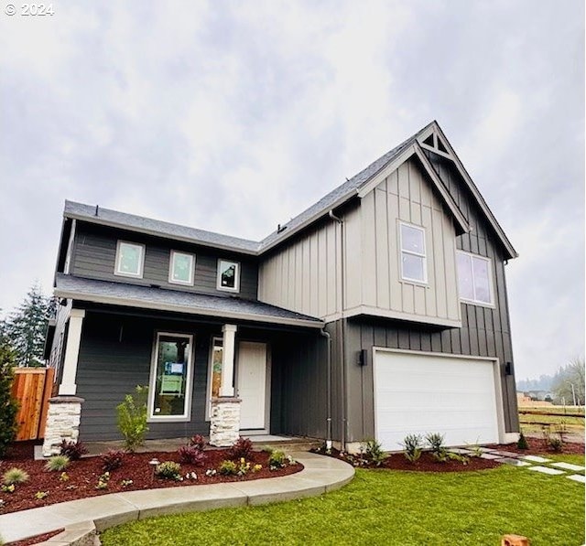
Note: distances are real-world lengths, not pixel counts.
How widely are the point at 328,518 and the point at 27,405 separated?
880cm

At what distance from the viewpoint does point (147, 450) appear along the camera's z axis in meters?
7.60

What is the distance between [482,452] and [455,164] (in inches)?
295

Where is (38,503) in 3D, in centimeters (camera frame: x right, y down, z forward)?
(-270, 245, 449)

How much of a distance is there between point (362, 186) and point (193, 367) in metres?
5.65

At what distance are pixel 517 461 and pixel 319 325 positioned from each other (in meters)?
4.74

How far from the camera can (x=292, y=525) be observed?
437 cm

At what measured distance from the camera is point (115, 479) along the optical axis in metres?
5.48

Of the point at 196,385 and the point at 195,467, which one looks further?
the point at 196,385

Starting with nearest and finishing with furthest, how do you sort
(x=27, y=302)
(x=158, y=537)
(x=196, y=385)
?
(x=158, y=537), (x=196, y=385), (x=27, y=302)

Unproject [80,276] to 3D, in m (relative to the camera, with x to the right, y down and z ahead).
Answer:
(-5.08, 0.09, 10.09)

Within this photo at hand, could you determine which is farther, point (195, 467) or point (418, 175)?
point (418, 175)

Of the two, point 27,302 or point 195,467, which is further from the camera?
point 27,302

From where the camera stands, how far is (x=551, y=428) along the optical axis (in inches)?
516

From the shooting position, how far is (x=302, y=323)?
9.36 metres

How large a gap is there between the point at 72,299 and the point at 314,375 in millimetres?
5188

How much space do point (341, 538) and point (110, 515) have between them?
225 centimetres

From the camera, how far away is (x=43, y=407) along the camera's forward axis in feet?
33.9

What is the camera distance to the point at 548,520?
4867 mm

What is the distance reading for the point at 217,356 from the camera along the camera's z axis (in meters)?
10.2

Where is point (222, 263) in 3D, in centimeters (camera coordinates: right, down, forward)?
(-205, -26, 1220)

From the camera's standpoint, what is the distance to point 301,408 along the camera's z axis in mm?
9734

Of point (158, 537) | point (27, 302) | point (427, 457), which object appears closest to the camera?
point (158, 537)
